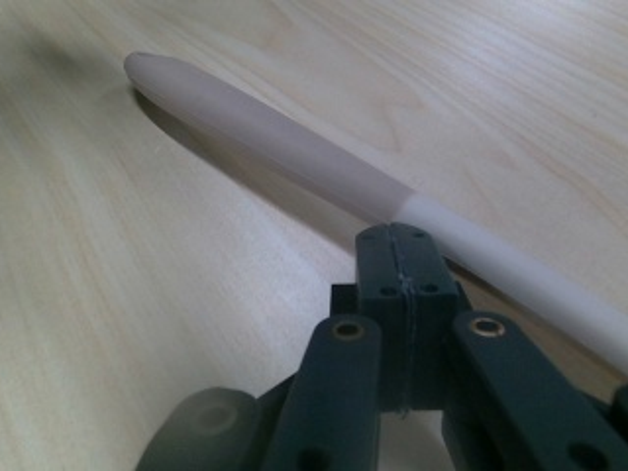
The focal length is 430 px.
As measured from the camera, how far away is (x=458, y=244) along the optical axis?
9.1 cm

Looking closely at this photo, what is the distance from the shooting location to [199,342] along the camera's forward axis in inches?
4.54

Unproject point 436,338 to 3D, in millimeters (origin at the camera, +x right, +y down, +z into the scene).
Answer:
(21, 18, 71)

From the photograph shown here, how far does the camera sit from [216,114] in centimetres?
13.4

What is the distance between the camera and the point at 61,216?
0.482 ft

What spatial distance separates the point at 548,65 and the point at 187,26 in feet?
0.517

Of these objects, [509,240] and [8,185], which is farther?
[8,185]

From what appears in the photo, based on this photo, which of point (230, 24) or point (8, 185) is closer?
point (8, 185)

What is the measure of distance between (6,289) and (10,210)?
3.2cm

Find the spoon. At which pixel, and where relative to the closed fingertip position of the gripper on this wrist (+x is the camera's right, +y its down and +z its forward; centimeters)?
(271, 148), offset (-3.1, -3.1, 0.9)

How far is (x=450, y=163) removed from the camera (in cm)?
13.6

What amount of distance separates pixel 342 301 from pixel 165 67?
0.118m

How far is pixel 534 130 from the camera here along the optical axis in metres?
0.138

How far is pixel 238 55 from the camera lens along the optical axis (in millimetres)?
183

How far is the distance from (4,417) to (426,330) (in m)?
0.108

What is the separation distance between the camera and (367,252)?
0.280ft

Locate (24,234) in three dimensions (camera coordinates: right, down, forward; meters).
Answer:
(-0.092, 0.000, 0.145)

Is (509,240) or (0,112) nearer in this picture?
(509,240)
